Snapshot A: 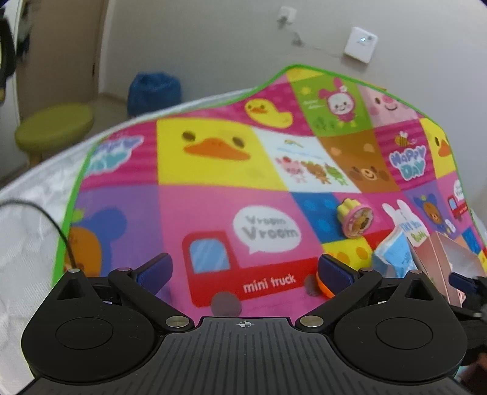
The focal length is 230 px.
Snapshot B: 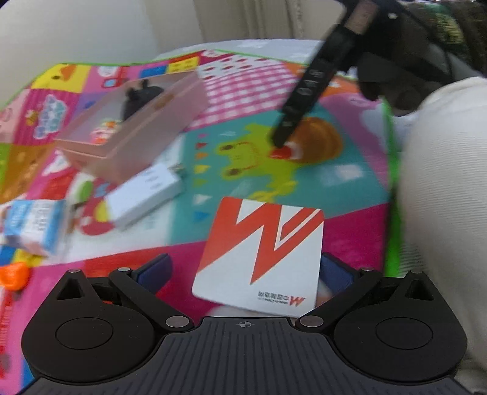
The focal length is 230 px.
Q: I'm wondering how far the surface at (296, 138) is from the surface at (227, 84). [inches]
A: about 9.0 inches
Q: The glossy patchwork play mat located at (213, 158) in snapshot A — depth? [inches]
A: about 12.9 inches
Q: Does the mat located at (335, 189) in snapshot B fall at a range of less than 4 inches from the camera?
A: no
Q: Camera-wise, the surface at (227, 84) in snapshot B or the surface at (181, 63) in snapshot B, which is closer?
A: the surface at (227, 84) in snapshot B
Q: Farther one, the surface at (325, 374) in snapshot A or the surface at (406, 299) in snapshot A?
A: the surface at (406, 299) in snapshot A
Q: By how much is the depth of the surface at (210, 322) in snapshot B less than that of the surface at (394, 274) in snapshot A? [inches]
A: 5.5 inches
